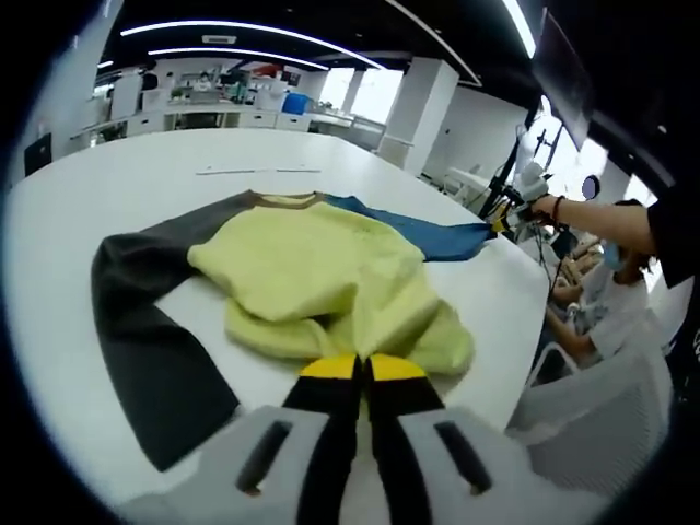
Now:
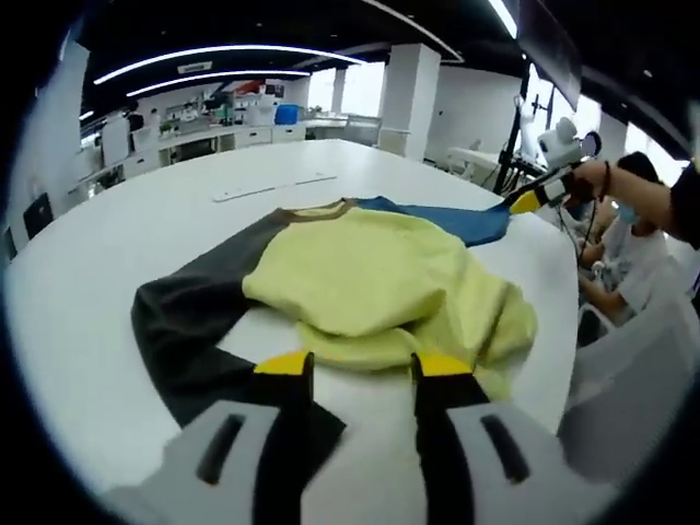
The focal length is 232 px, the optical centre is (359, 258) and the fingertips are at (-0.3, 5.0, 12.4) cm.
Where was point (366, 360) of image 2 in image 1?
[277, 345]
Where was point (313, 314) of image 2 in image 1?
[241, 292]
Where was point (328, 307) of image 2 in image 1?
[258, 289]
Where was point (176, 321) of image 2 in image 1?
[129, 273]
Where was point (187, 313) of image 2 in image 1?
[140, 268]
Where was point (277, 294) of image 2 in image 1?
[217, 268]
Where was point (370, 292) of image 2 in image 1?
[305, 283]
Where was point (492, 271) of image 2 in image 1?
[434, 287]
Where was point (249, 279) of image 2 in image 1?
[196, 249]
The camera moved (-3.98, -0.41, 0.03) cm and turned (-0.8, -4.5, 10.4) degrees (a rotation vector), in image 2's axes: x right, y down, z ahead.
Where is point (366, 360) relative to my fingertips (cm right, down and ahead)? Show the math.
In image 1: (277, 345)
Lens distortion: too large to triangulate
Depth by eye: about 15.6 cm
Right of the camera: about 0.5 cm
Down from the camera: about 7.4 cm
From the fingertips = (right, down, depth) - fingertips = (0.5, 7.4, 15.6) - (-0.3, 5.0, 12.4) = (0.8, 2.4, 3.2) cm
Between the fingers? no
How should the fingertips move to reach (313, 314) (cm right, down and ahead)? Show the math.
In image 1: (241, 292)
Lens distortion: too large to triangulate
Depth by eye: about 18.7 cm
Right of the camera: about -3.9 cm
Down from the camera: about 4.7 cm
From the fingertips = (right, down, depth) - fingertips = (-3.9, 4.7, 18.7) - (-0.3, 5.0, 12.4) = (-3.6, -0.3, 6.3) cm
Between the fingers? no
